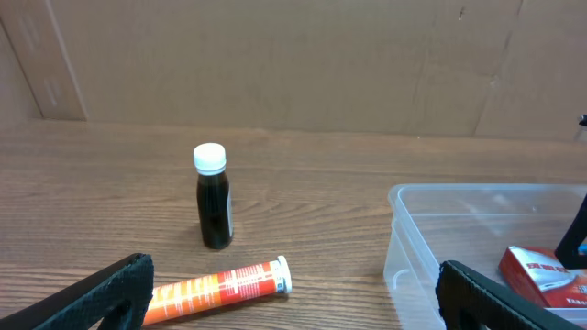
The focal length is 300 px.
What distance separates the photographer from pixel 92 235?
0.335 meters

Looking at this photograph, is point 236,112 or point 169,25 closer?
point 169,25

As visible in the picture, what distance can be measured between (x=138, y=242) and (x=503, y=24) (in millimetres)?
664

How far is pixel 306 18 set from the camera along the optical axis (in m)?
0.516

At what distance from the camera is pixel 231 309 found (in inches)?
10.40

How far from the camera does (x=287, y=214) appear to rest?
0.383m

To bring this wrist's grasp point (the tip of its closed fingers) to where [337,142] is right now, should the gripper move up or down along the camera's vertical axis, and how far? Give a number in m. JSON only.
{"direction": "up", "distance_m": 0.080}

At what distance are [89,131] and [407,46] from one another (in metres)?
0.625

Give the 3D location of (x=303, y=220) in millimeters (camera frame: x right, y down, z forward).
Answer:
(10, 68, 375)

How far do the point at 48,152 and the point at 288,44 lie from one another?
0.452 m

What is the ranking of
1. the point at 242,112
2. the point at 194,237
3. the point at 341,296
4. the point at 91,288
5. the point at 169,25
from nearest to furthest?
the point at 91,288, the point at 341,296, the point at 194,237, the point at 169,25, the point at 242,112

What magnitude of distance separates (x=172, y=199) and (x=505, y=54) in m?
0.624

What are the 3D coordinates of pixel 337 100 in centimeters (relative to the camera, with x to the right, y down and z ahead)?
(8.4, -13.0, 58.9)

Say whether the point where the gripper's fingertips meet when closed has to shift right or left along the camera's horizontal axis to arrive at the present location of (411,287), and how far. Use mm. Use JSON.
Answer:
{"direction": "right", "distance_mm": 94}

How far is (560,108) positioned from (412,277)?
60.5 centimetres

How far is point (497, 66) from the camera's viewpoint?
0.554m

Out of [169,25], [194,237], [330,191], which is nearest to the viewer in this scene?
[194,237]

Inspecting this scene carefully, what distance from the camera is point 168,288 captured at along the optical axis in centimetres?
25.1

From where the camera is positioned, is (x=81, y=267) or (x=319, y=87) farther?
(x=319, y=87)

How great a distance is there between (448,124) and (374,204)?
32.4cm

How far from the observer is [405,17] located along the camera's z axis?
0.515 m

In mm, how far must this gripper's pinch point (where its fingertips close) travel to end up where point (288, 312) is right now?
196

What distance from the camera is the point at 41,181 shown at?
422 mm

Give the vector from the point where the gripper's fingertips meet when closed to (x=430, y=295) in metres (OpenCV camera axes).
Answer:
(0.089, 0.051, 0.097)

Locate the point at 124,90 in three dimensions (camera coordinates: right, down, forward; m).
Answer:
(-0.337, -0.150, 0.582)

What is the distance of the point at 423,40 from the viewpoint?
0.532 meters

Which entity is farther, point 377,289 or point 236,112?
point 236,112
